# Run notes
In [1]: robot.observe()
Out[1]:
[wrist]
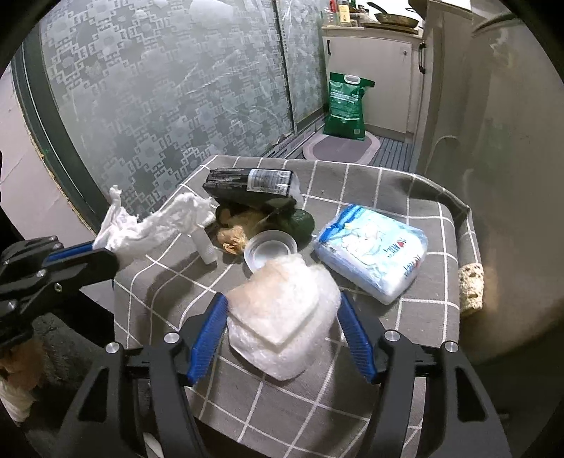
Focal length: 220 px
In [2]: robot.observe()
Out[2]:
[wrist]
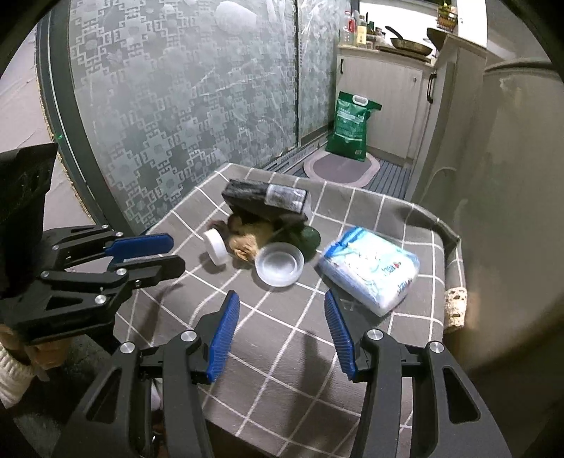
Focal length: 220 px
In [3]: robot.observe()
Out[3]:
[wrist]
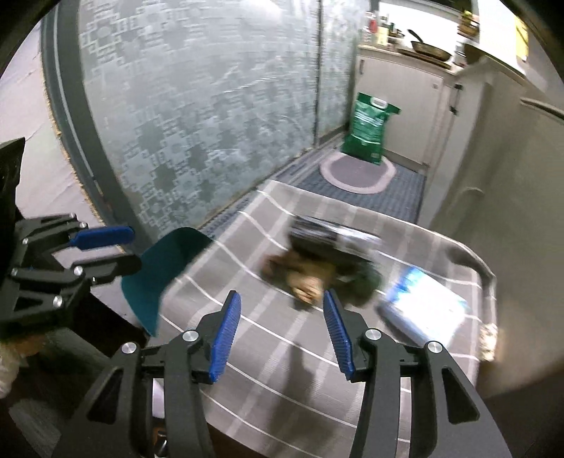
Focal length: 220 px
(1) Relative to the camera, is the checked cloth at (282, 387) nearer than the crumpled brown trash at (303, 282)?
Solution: Yep
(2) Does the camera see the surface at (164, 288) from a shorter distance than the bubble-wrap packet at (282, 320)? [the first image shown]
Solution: Nope
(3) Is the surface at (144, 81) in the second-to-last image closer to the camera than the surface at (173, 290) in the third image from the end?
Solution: Nope
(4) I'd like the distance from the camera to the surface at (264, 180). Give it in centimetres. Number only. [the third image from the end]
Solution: 15.3
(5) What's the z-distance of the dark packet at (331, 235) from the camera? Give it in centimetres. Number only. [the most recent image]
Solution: 15.7
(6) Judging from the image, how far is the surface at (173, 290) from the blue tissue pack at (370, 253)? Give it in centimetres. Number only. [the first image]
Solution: 14.1
